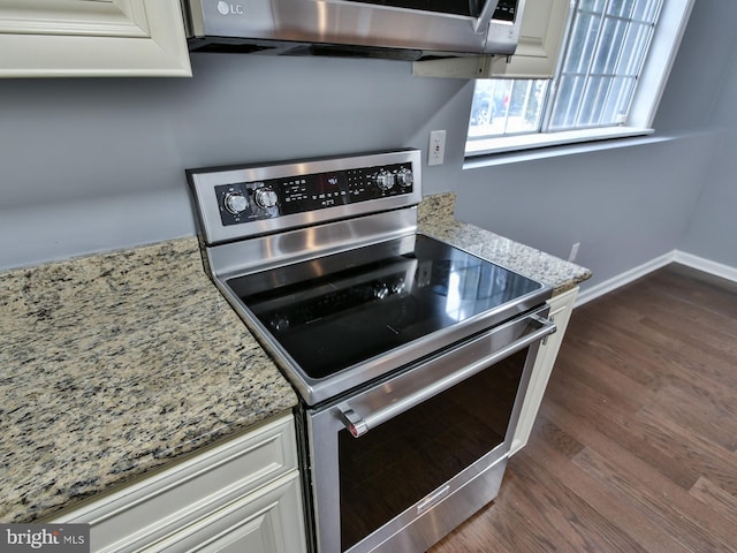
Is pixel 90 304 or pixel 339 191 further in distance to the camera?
pixel 339 191

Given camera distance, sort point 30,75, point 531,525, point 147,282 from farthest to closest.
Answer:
point 531,525, point 147,282, point 30,75

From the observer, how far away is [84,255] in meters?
0.92

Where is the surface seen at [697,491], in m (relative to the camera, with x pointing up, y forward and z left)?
(-0.77, 1.46, -1.17)

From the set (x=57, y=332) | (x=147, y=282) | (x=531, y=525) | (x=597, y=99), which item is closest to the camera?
(x=57, y=332)

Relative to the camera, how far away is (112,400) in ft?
2.10

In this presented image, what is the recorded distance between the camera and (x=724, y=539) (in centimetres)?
131

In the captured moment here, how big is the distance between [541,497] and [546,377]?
1.49ft

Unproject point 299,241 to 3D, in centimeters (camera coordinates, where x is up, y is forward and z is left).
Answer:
(10, 111, 19)

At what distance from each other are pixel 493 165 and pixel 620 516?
4.33ft

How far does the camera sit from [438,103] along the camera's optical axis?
4.32 ft

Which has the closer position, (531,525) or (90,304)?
(90,304)

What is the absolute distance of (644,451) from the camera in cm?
160

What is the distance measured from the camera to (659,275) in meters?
3.02

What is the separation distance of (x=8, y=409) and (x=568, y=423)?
5.95 ft

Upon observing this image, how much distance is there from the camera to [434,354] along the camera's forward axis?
833 mm

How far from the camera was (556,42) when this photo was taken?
3.47ft

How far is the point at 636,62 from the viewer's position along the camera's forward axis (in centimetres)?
248

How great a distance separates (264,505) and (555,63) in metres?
1.26

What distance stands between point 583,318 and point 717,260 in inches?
57.4

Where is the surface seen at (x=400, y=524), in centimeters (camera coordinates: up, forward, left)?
(-64, 105, -8)

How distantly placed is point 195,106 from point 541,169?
1.51 metres
